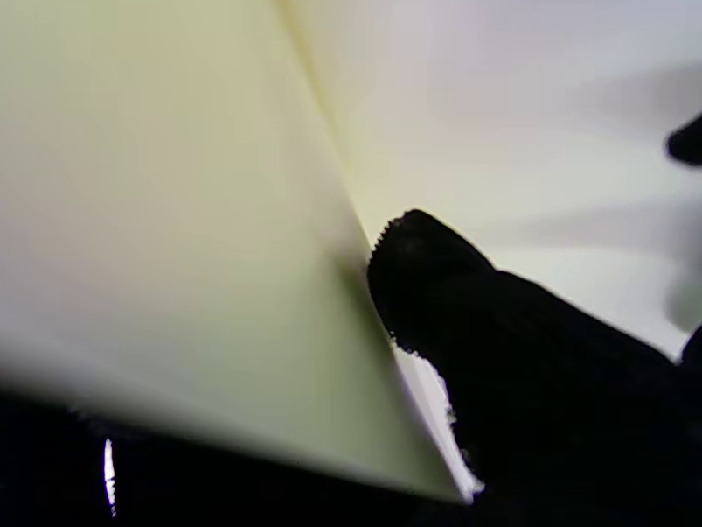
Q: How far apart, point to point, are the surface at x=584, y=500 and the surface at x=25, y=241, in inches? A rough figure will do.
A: Approximately 4 in.
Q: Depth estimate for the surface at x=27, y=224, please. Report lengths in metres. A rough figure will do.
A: Approximately 0.09 m.
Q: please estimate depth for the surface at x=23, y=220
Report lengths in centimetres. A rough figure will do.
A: Approximately 9 cm.
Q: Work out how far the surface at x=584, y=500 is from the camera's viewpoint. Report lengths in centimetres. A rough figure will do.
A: Approximately 6 cm.
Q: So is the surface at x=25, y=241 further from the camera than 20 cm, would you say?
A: No.
